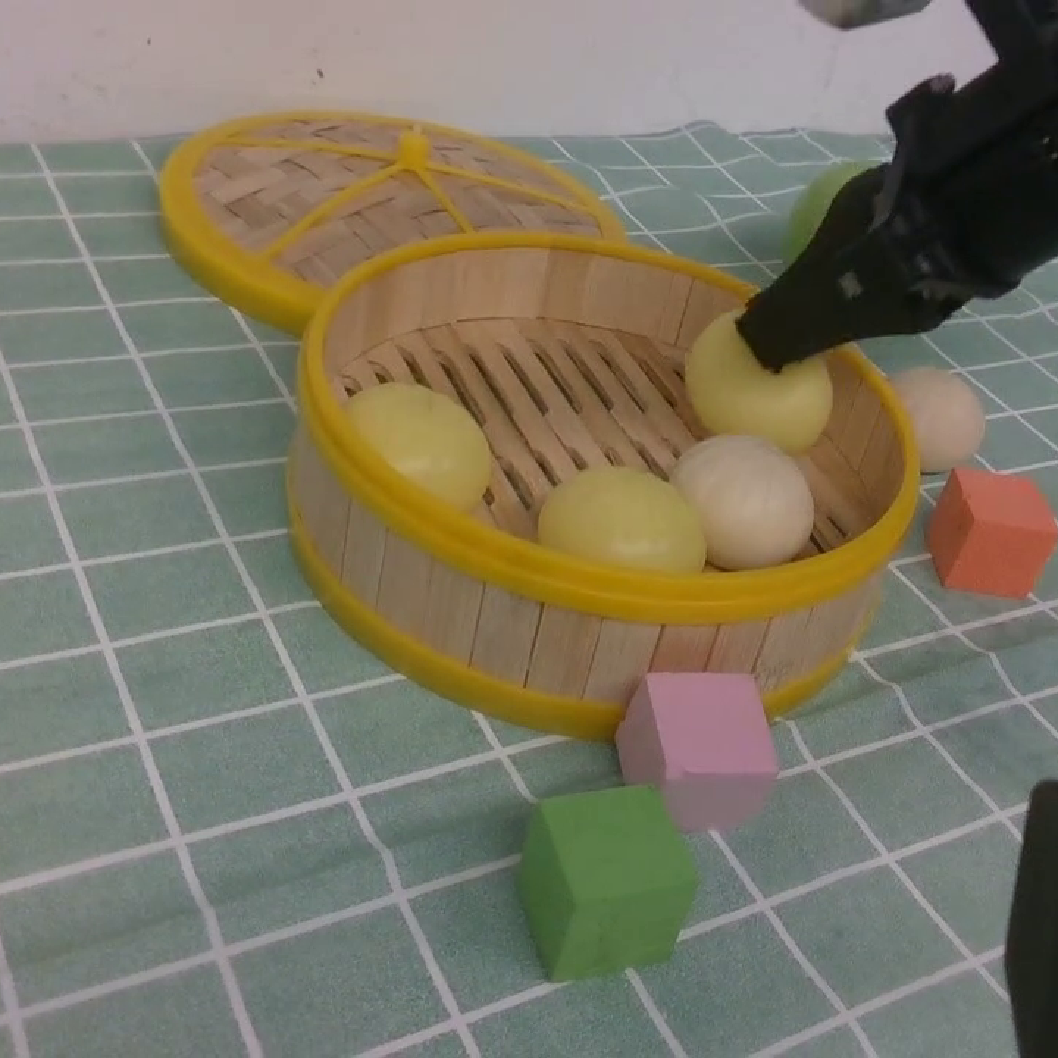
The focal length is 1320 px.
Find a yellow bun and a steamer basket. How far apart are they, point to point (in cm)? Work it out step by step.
Yellow bun: pixel (751, 401), depth ≈ 49.6 cm
Steamer basket: pixel (542, 325), depth ≈ 55.3 cm
Offset across the image ≈ 8.9 cm
Depth offset = 55.3 − 49.6 = 5.7 cm
Straight-line distance = √(offset across the image² + depth offset²) = √(8.9² + 5.7²) = 10.6 cm
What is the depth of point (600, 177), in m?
0.757
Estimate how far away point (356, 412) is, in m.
0.420
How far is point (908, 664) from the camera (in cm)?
47.4
